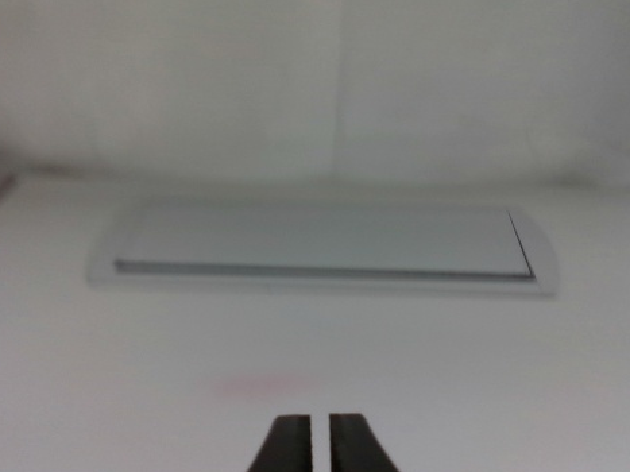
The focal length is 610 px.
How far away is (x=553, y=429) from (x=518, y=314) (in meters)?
0.09

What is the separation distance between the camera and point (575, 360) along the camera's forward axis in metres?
0.35

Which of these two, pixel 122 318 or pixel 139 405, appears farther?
pixel 122 318

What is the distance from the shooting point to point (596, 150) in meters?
0.52

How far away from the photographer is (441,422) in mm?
321

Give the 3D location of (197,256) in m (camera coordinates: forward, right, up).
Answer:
(0.449, -0.086, -0.015)

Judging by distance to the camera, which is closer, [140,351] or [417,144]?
[140,351]

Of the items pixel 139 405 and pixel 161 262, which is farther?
pixel 161 262

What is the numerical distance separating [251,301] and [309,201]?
0.14 m

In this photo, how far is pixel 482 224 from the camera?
0.48m

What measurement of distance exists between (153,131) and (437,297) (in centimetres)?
28.9

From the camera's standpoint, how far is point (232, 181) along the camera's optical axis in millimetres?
559

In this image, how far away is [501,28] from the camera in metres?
0.46

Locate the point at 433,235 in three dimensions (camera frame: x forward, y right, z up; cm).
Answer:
(46.6, 9.1, 0.1)

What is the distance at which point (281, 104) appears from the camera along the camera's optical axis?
0.51m

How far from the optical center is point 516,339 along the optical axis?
0.37m

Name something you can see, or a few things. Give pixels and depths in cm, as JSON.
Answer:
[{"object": "panel", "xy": [324, 247], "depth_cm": 45.5}]

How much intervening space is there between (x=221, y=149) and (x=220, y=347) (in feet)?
0.73
